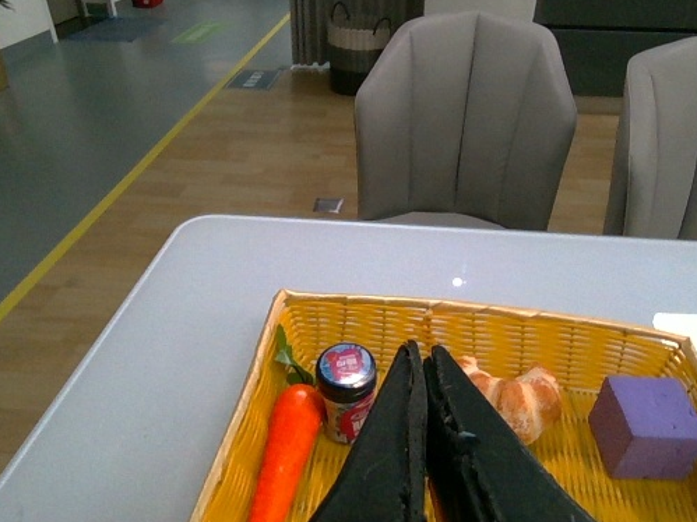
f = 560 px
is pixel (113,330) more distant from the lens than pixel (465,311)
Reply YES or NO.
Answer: YES
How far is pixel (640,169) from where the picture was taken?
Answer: about 36.1 in
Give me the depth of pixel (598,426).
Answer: about 18.0 in
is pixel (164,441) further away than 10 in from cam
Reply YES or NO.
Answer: YES
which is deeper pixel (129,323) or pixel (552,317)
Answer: pixel (129,323)
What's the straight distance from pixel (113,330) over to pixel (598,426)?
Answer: about 19.5 in
